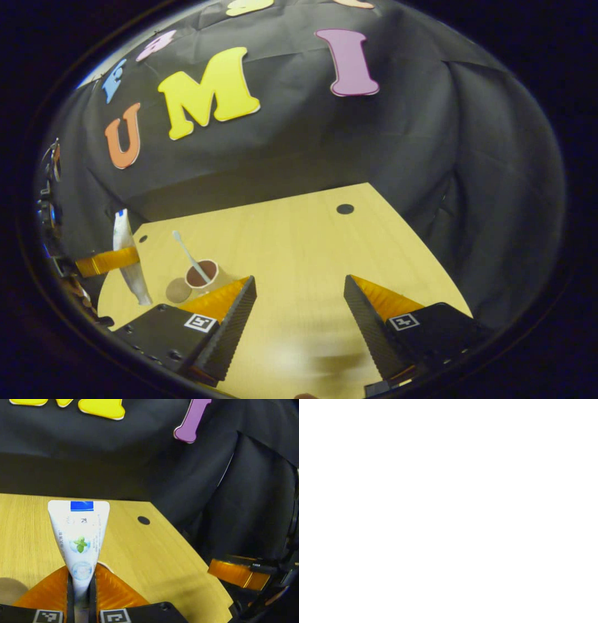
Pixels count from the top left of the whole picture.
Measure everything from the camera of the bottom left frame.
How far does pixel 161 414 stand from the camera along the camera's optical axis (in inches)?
20.25

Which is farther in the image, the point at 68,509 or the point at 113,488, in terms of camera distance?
the point at 113,488

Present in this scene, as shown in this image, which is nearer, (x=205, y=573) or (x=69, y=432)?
(x=69, y=432)

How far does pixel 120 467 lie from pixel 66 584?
0.562 m

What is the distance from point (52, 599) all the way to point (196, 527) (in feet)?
3.406

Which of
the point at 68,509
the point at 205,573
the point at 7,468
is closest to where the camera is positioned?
the point at 68,509

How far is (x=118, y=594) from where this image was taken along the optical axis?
0.313ft

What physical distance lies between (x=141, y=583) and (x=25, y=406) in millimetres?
646

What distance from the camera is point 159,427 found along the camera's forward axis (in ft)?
1.804

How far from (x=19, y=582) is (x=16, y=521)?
223mm

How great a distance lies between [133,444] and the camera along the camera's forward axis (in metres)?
0.551

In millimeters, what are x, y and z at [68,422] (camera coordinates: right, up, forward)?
(-215, 306, 381)

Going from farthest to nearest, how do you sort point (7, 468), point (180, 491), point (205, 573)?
point (180, 491) → point (205, 573) → point (7, 468)

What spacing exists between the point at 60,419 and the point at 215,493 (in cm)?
91.2

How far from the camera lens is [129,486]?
691 mm

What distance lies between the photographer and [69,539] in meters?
0.098

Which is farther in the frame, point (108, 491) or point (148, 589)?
point (108, 491)

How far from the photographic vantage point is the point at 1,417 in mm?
246

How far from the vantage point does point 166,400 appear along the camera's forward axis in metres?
0.486

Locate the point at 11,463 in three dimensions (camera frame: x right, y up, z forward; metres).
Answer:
(-0.410, 0.167, 0.354)

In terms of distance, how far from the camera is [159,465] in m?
0.691

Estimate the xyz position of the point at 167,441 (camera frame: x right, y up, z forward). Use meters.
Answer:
(0.095, 0.308, 0.619)

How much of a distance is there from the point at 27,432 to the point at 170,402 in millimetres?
520
